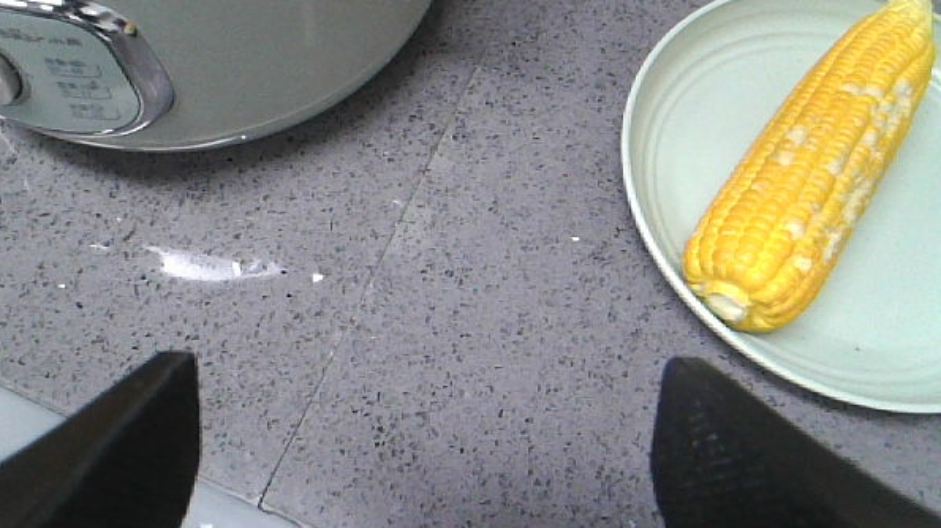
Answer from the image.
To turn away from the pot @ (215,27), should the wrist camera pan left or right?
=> Right.
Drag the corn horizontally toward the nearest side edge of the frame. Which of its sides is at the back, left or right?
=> Left.
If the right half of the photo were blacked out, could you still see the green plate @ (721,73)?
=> No.
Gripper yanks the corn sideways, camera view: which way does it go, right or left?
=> Left.
